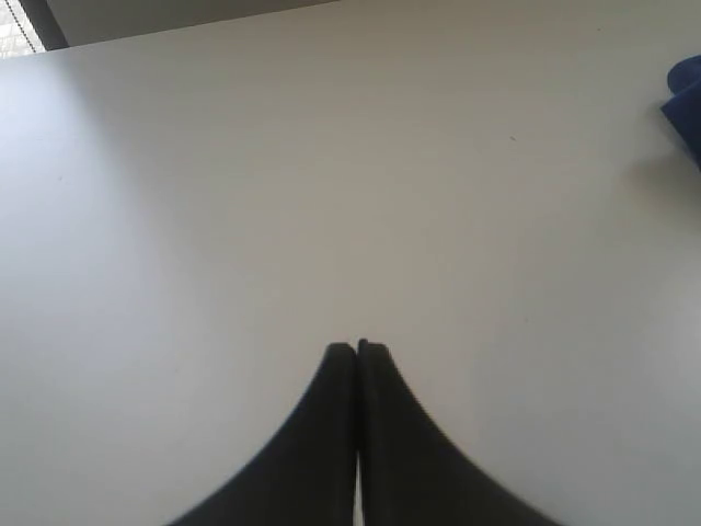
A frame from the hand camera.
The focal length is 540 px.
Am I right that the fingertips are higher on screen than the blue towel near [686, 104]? No
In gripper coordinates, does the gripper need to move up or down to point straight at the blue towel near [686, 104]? Up
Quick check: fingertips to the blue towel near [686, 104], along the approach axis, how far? 237 mm
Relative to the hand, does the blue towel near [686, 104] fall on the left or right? Right
